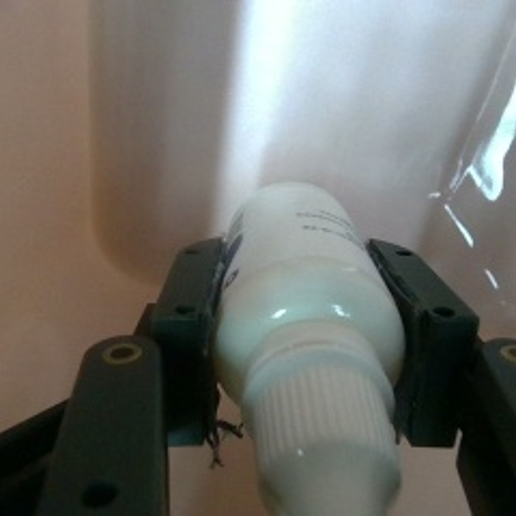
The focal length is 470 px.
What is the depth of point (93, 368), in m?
0.070
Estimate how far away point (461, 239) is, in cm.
13.3
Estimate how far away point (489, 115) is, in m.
0.116
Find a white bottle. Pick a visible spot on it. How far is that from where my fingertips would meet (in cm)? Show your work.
Where the fingertips would meet: pixel (283, 293), depth ≈ 11.2 cm
White bottle: pixel (308, 334), depth ≈ 7.2 cm
Forward = object depth − fingertip depth = 7.2 − 11.2 = -4.0 cm
Right of the fingertips ≈ 0.1 cm
Down from the fingertips ≈ 0.3 cm
Distance = √(forward² + right² + down²) = √((-4.0)² + 0.1² + 0.3²) = 4.0 cm
